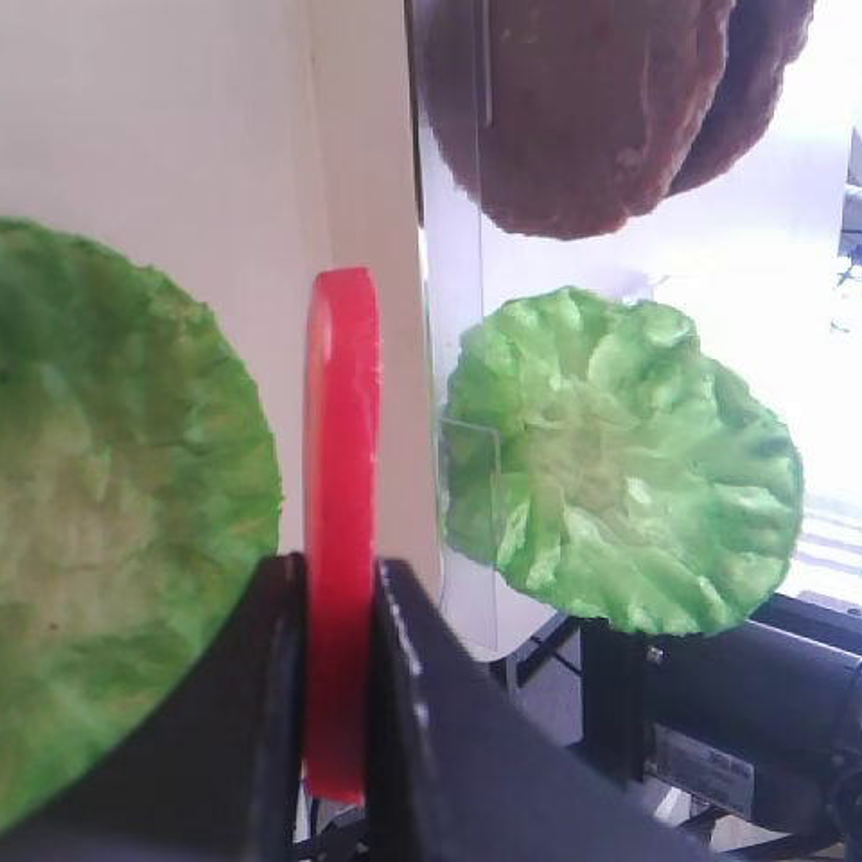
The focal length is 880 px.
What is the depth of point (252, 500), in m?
0.204
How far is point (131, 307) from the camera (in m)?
0.173
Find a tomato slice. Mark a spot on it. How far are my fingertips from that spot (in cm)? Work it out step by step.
Where the fingertips would meet: at (336, 595), depth ≈ 12.1 cm
Tomato slice: at (345, 360), depth ≈ 10.5 cm
Forward = object depth − fingertip depth = 10.5 − 12.1 = -1.6 cm
Right of the fingertips ≈ 0.1 cm
Down from the fingertips ≈ -3.2 cm
Straight-line distance = √(forward² + right² + down²) = √((-1.6)² + 0.1² + (-3.2)²) = 3.6 cm
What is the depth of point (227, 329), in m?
0.218
